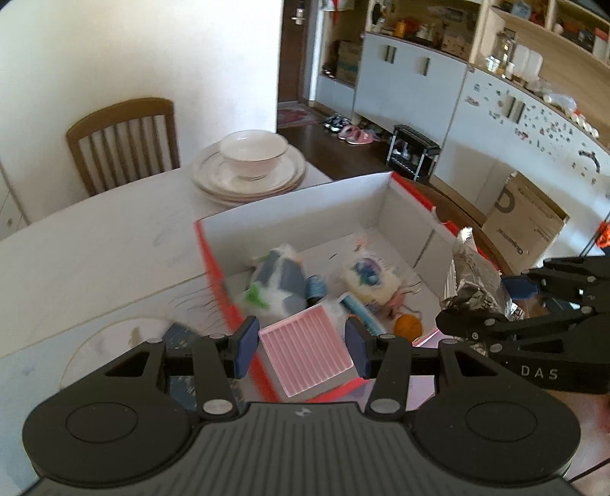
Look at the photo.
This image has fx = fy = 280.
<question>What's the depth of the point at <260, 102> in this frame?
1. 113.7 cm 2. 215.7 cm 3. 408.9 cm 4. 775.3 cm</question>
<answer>1</answer>
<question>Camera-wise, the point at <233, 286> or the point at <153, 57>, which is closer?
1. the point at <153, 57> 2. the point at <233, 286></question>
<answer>2</answer>
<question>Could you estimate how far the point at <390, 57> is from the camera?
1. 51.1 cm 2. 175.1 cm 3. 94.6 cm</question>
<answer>2</answer>
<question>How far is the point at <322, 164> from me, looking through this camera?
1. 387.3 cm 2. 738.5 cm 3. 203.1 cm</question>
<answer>3</answer>
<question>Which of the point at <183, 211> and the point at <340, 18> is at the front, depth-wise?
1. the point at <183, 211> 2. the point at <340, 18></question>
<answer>1</answer>
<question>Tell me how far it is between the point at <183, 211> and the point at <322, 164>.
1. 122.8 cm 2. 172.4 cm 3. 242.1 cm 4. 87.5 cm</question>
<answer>2</answer>
